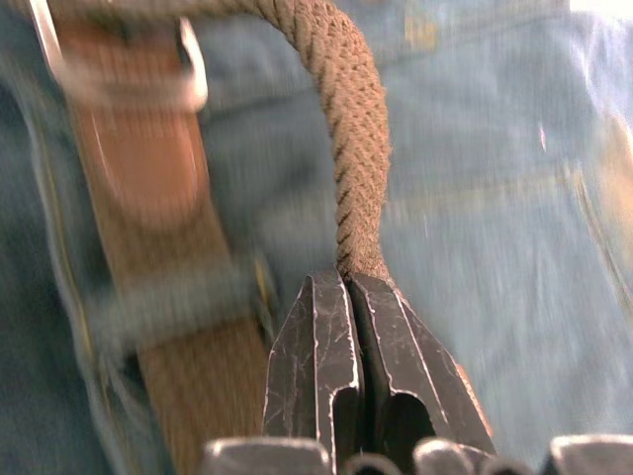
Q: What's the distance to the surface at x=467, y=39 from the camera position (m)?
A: 0.205
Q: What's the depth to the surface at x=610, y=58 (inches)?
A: 10.1
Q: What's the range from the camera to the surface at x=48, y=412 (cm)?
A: 10.1
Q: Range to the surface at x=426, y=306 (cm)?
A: 15.6
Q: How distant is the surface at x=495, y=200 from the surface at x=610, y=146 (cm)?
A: 10.0
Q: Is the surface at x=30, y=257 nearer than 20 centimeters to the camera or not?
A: yes
